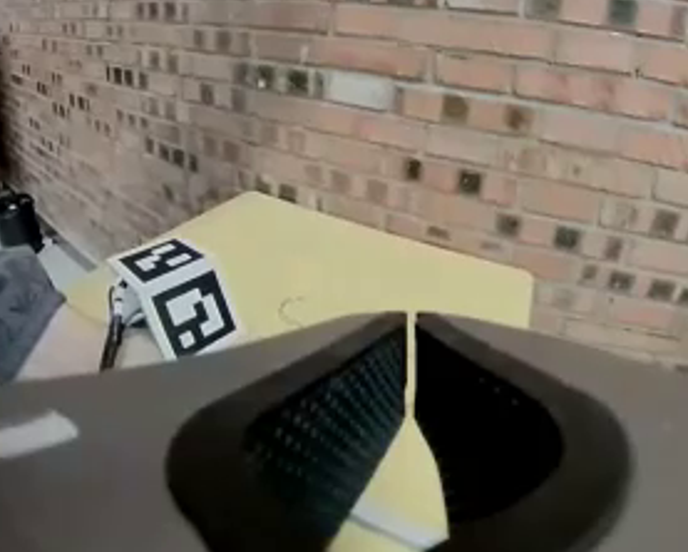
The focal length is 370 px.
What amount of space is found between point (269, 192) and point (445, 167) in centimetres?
39.3

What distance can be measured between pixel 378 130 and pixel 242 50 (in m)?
0.328

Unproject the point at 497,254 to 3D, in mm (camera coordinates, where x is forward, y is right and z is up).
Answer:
(619, 259, 26)

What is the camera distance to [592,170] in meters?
0.465

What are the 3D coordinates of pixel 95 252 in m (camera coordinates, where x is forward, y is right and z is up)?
(1.487, -1.018, 0.038)

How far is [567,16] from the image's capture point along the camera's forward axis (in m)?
0.358

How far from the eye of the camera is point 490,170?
21.30 inches

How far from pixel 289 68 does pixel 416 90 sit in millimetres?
249

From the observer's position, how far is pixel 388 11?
0.470m

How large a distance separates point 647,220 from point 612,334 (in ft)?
0.763

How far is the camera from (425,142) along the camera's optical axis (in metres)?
0.567

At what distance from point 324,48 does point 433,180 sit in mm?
295

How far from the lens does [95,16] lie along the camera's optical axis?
82.2cm

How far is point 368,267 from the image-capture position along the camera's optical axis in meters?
0.619

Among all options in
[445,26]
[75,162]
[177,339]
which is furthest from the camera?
[75,162]

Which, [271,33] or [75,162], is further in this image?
[75,162]

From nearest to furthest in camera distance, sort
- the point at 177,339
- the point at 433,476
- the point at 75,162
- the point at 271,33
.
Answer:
the point at 177,339 → the point at 433,476 → the point at 271,33 → the point at 75,162

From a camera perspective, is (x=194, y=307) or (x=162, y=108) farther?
(x=162, y=108)

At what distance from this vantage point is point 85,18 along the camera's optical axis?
852 mm

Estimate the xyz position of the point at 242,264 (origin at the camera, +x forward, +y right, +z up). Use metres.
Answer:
(0.610, -0.160, 0.014)

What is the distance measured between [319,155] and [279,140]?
0.095m

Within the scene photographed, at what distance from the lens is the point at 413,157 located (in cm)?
59.3
